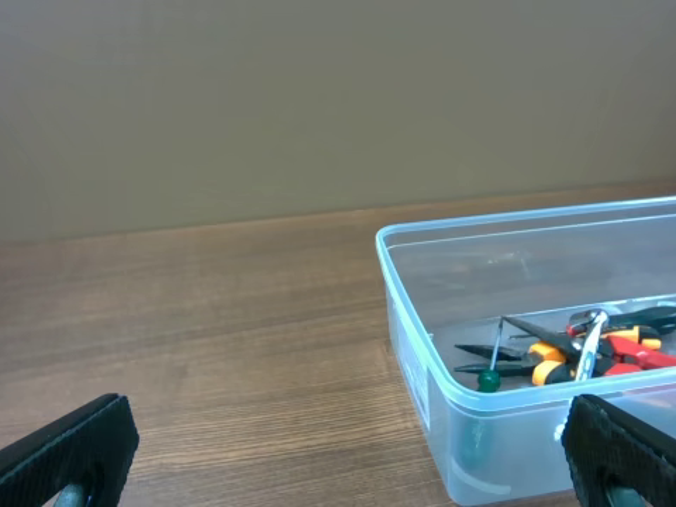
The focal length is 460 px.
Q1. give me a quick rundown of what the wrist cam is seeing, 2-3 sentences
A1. A clear plastic bin holding a jumble of hand tools sits on the right side of a wooden surface, with a plain wall behind it. The left part of the surface is empty. Two dark gripper fingers show at the bottom corners of the frame.

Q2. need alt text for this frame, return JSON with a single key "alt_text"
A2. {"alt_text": "Robot gripper view of a translucent plastic bin of hand tools on a wooden tabletop against a plain wall"}

Q3. Verify: the plain beige wall at <326, 113> has smaller depth from the camera than the spot at <462, 231>.
A3. Nope

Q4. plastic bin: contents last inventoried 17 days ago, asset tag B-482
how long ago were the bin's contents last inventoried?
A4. They were last inventoried 17 days ago.

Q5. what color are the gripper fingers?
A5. The gripper fingers are black.

